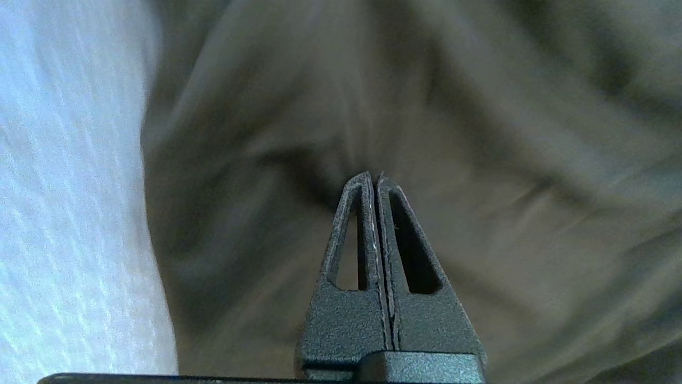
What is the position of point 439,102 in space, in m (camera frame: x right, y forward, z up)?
(0.034, 0.122, 0.033)

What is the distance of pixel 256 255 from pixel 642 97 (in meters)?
0.17

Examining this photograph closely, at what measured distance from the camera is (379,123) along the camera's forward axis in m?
0.12

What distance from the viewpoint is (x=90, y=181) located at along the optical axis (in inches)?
3.99

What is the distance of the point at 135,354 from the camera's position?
0.394 feet

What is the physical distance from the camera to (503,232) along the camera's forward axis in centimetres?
14.4

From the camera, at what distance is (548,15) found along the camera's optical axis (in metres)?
0.12

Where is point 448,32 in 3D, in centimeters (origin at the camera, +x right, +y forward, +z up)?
(3.4, 11.1, 5.3)

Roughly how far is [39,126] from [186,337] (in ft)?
0.27

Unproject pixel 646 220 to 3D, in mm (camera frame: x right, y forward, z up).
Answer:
(141, 159, -11)

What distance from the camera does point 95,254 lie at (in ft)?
0.35

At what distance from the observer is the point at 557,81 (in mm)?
133

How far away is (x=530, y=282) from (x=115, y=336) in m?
0.17

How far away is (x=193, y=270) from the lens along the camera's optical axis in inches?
4.57

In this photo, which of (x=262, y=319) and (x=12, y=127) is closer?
(x=12, y=127)

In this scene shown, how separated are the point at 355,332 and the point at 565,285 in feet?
0.43

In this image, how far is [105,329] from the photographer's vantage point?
0.376ft

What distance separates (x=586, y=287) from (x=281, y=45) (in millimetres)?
170

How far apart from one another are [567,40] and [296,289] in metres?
0.14

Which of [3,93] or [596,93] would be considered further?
[596,93]
